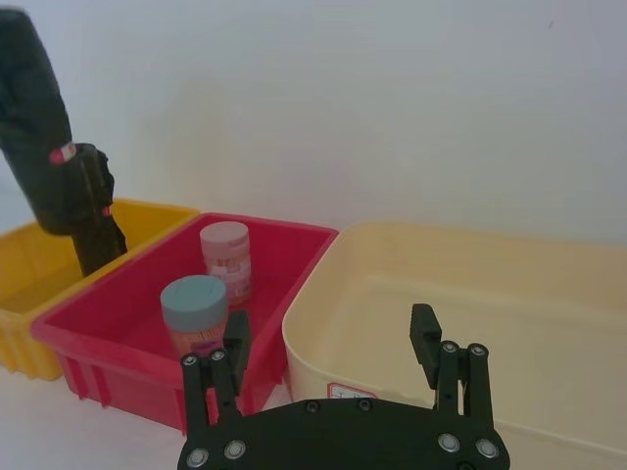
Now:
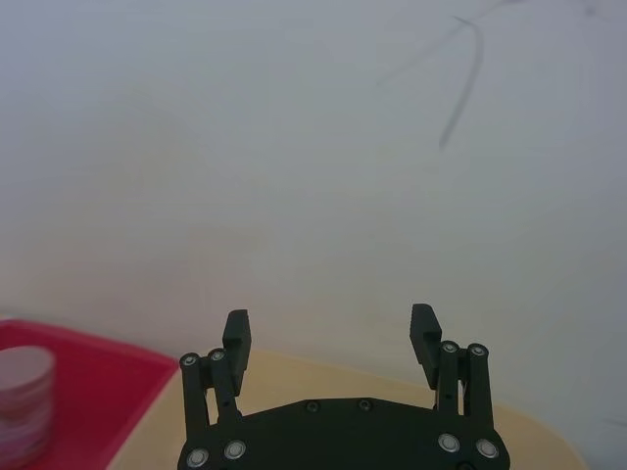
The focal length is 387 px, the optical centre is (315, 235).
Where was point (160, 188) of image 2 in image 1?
[298, 95]
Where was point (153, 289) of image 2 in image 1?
[301, 187]
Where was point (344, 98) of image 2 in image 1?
out of view
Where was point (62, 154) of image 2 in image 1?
[218, 83]
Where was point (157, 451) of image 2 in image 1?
[332, 290]
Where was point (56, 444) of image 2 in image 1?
[256, 294]
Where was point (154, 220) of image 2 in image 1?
[296, 125]
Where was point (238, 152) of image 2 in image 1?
[362, 45]
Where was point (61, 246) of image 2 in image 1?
[226, 163]
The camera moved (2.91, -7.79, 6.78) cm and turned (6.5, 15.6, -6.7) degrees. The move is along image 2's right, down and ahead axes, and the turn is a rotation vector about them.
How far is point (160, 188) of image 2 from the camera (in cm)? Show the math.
Same point in image 1: (298, 95)
Lens distortion: small
Without the rotation = (298, 95) rotated by (-6.5, -15.6, 6.7) degrees = (206, 131)
Disparity in y = 131 - 188 = -57 px
Pixels from centre = 131 - 235 = -104 px
Depth = (focal length * move down - pixels from centre * move ahead) / disparity = (387 * (-7.79) - (-104) * 6.78) / (-57) = (-3014.73 - (-705.12)) / (-57) = -2309.61 / (-57) = 40.5 cm
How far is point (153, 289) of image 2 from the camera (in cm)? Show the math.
Same point in image 1: (301, 187)
Lens distortion: small
Without the rotation = (301, 187) rotated by (-6.5, -15.6, 6.7) degrees = (196, 222)
Disparity in y = 222 - 289 = -67 px
Pixels from centre = 222 - 235 = -13 px
Depth = (focal length * move down - pixels from centre * move ahead) / disparity = (387 * (-7.79) - (-13) * 6.78) / (-67) = (-3014.73 - (-88.14)) / (-67) = -2926.59 / (-67) = 43.7 cm
